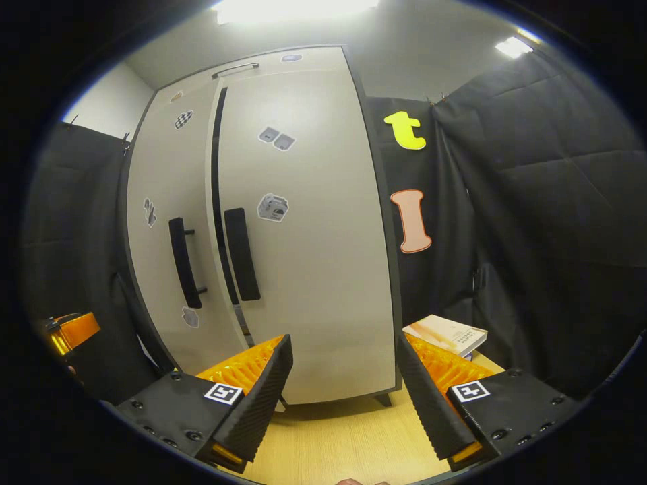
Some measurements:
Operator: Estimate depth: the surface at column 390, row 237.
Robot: 34.0 cm.
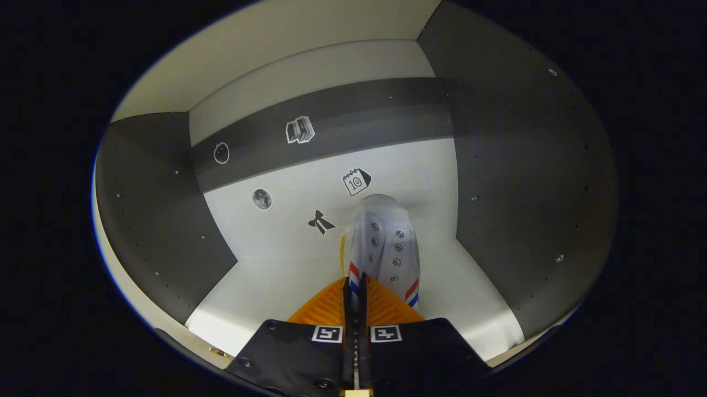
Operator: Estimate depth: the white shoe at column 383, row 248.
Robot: 15.2 cm.
